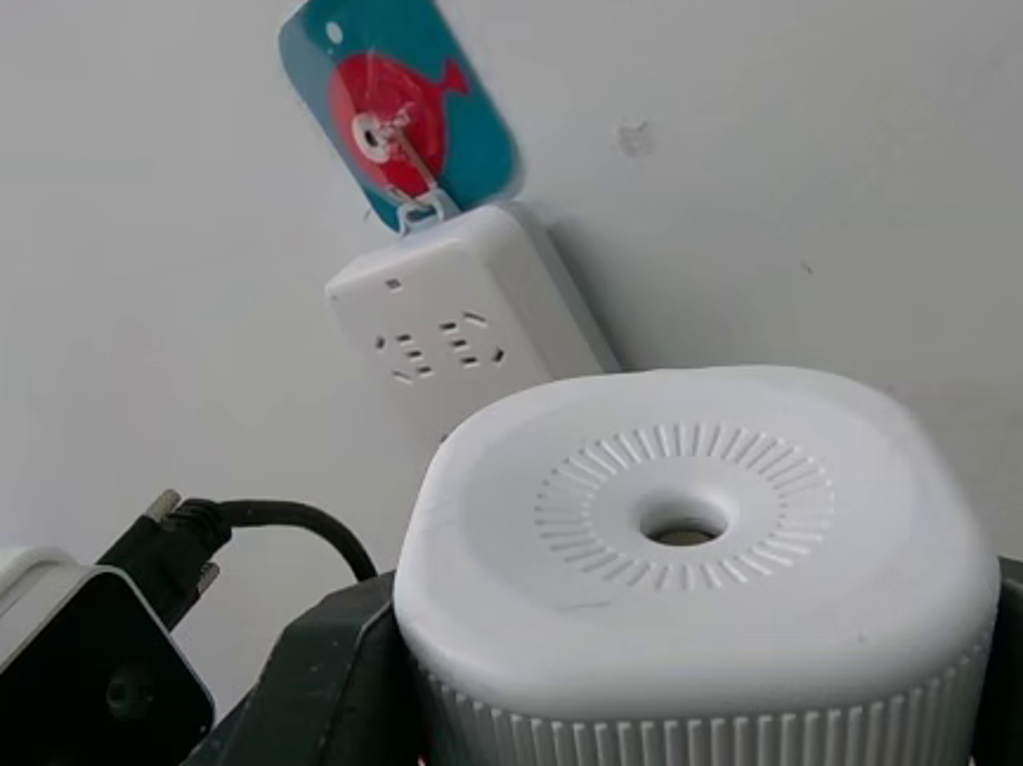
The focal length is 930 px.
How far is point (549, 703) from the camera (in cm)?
7.2
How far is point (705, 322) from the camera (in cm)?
30.0
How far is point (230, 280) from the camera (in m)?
0.41
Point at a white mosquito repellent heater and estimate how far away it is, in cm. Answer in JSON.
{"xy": [698, 594], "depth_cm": 7.9}
